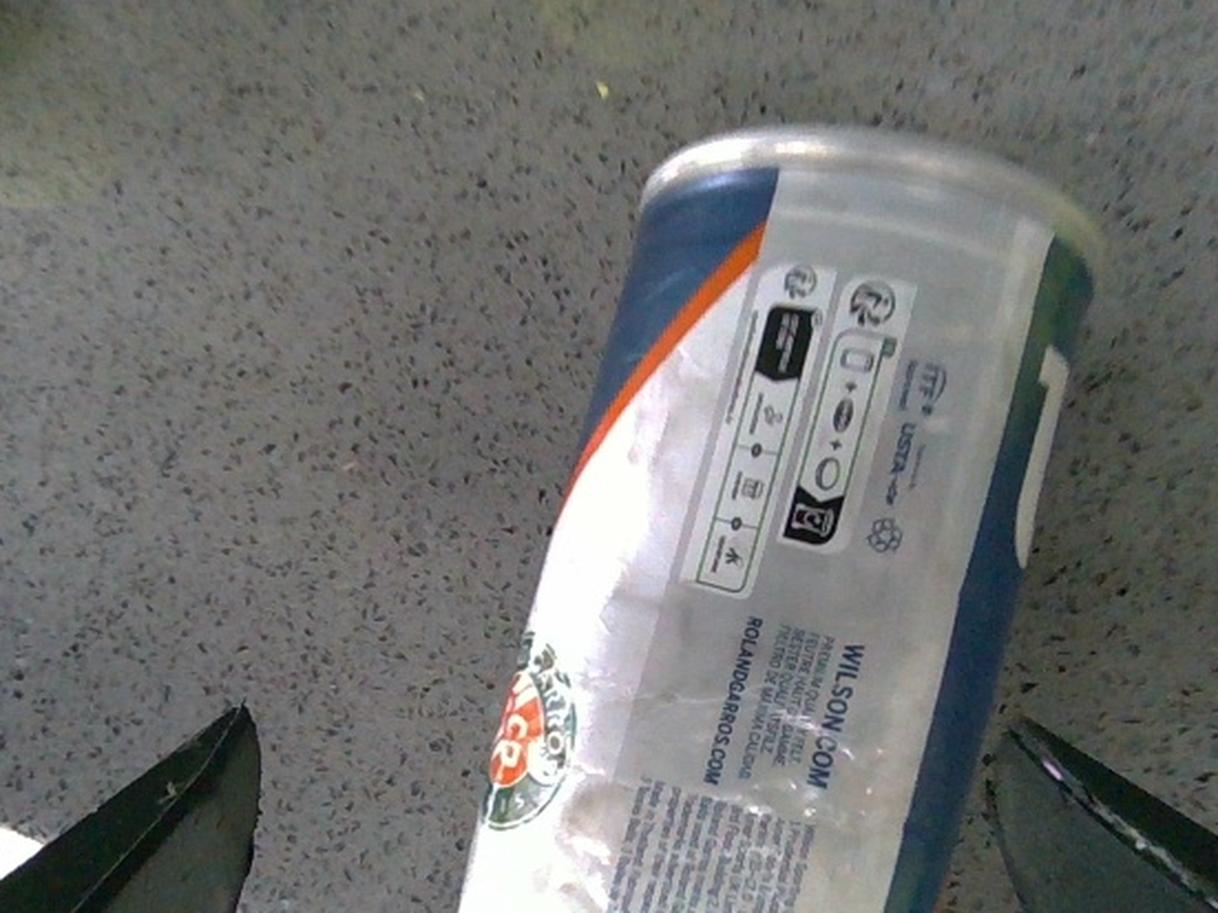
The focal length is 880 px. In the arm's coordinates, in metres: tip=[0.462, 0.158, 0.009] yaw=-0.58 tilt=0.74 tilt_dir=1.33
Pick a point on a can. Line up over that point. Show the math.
Can: pixel (803, 666)
Spot straight below the gripper: (638, 731)
Error right in the picture ≈ 0.022 m
Error up in the picture ≈ 0.008 m
Picture right, in the arm's axes = (cos(yaw), sin(yaw)) = (cos(-0.58), sin(-0.58)) = (0.836, -0.548)
Picture up, in the arm's axes = (-sin(yaw), cos(yaw)) = (0.548, 0.836)
Move = error right × picture right + error up × picture up = 0.022 × (0.836, -0.548) + 0.008 × (0.548, 0.836) = (0.023, -0.005) m
Goal = tip + move = (0.462, 0.158) + (0.023, -0.005) = (0.485, 0.153) m
Distance to move = √(0.023² + (-0.005)²) = 0.024 m
Lined up to begin with (within 0.02 m)? 0.024 ≥ 0.02, so no
